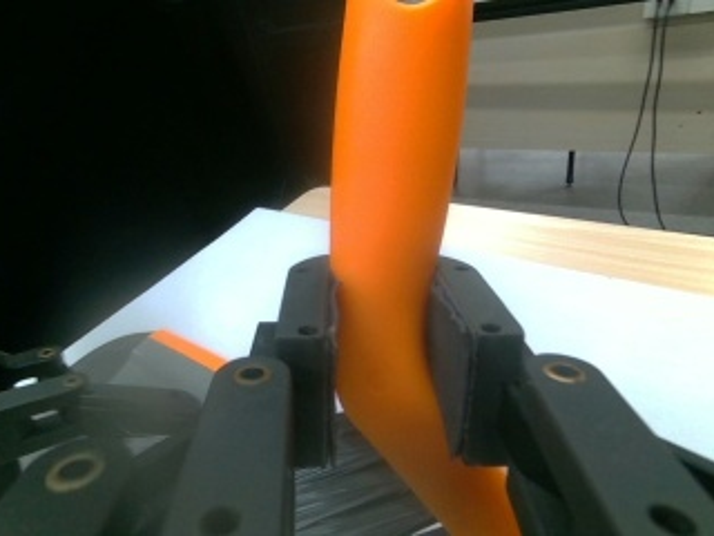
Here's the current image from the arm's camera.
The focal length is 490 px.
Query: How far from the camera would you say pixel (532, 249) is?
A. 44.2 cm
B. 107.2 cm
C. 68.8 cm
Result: A.
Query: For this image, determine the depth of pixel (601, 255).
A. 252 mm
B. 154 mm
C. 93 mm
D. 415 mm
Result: D.
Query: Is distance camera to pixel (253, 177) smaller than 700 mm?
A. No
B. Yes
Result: A.
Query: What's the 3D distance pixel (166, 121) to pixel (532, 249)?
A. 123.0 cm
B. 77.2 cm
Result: B.
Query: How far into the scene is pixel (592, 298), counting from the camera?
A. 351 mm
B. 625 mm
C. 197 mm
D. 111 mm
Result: A.
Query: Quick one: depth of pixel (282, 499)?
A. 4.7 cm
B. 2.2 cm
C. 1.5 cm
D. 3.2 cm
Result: A.
